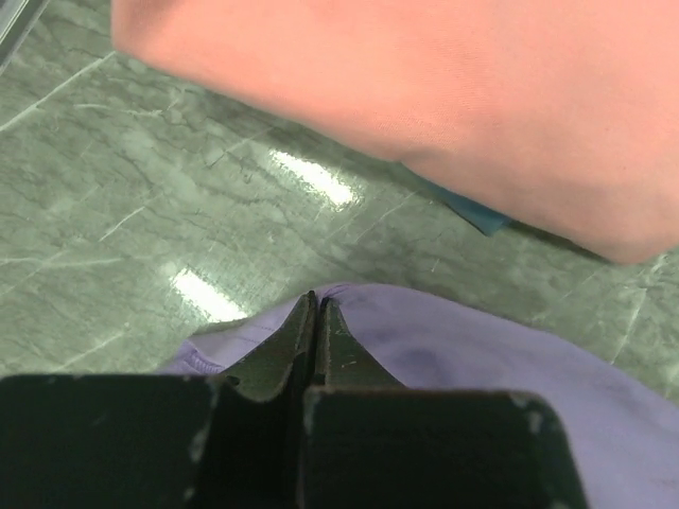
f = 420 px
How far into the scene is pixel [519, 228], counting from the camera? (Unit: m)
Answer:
I'd estimate 0.212 m.
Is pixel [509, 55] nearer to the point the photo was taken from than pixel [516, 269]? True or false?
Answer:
True.
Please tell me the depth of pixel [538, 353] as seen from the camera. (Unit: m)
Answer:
It's about 0.216 m away.
